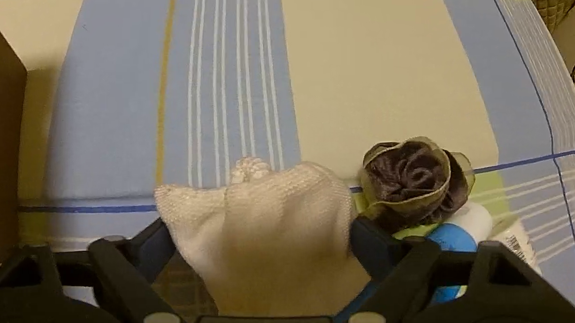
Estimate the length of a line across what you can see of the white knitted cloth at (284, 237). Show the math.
Real size ~ 6.7 cm
Endpoints: (184, 259), (350, 223)
Size in the image = sqrt((350 - 184)**2 + (259 - 223)**2) = 170 px
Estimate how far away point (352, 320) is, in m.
0.06
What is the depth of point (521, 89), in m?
0.23
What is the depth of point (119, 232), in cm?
16.3
